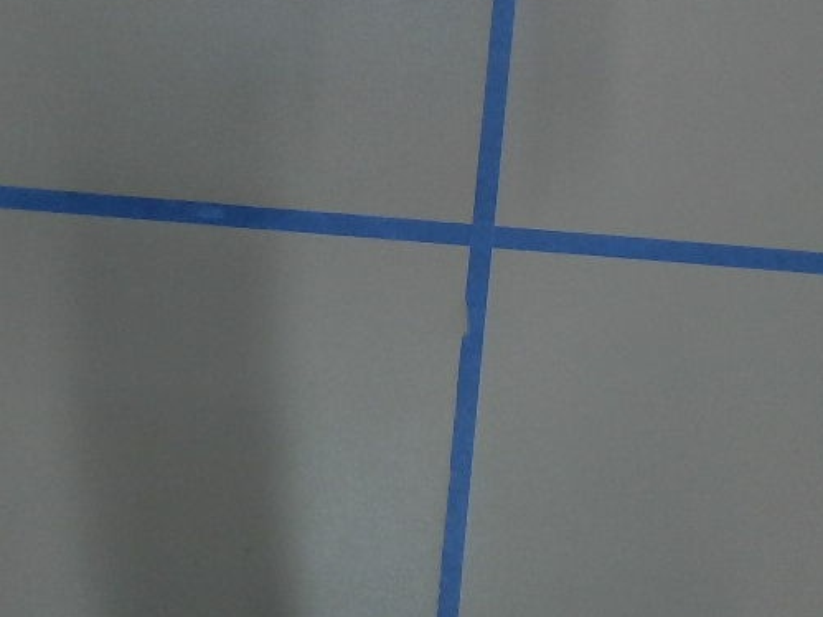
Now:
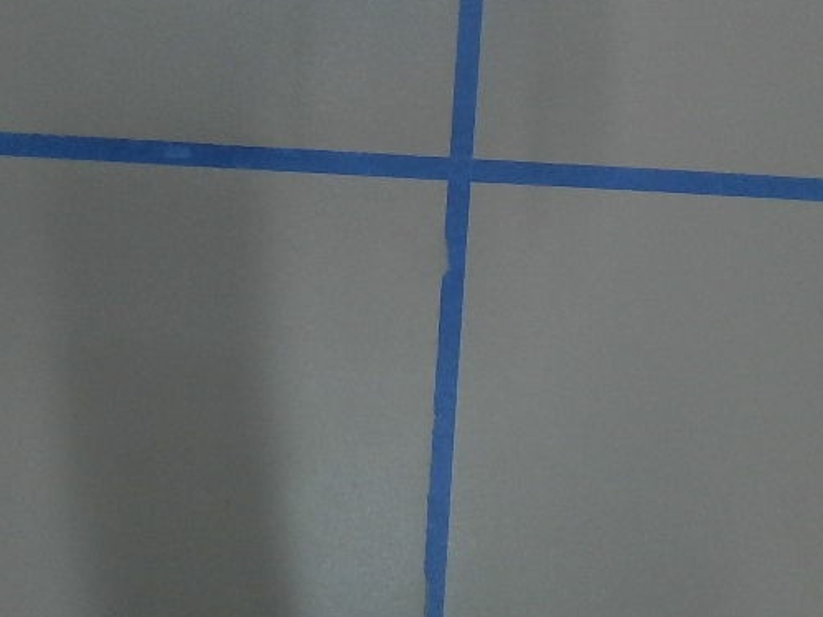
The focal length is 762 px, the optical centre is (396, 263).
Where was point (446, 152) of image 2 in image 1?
[469, 219]
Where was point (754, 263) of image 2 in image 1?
[765, 333]
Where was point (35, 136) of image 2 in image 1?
[64, 192]
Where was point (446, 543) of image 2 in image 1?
[458, 602]
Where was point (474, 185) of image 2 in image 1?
[495, 251]
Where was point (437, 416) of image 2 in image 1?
[454, 477]
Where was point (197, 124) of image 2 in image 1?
[225, 185]
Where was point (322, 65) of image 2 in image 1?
[351, 130]
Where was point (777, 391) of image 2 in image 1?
[784, 458]
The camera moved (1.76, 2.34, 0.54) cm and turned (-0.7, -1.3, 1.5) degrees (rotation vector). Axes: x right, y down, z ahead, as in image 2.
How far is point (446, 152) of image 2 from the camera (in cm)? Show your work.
Match in image 1: (469, 219)
Lens distortion: small
Without the rotation = (469, 219) rotated by (0.7, 1.3, -1.5) degrees = (485, 207)
Parallax in y = 207 − 152 = 55 px
Pixels from centre = 207 − 263 = -56 px
Depth = (focal length × move down − pixels from centre × move ahead) ÷ parallax = (762 × 2.34 − (-56) × 0.54) ÷ 55 = (1783.08 − (-30.24)) ÷ 55 = 1813.32 ÷ 55 = 33.0 cm
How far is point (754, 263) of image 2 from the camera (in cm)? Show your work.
Match in image 1: (765, 333)
Lens distortion: small
Without the rotation = (765, 333) rotated by (0.7, 1.3, -1.5) degrees = (788, 314)
Parallax in y = 314 − 263 = 51 px
Pixels from centre = 314 − 263 = 51 px
Depth = (focal length × move down − pixels from centre × move ahead) ÷ parallax = (762 × 2.34 − 51 × 0.54) ÷ 51 = (1783.08 − 27.54) ÷ 51 = 1755.54 ÷ 51 = 34.4 cm
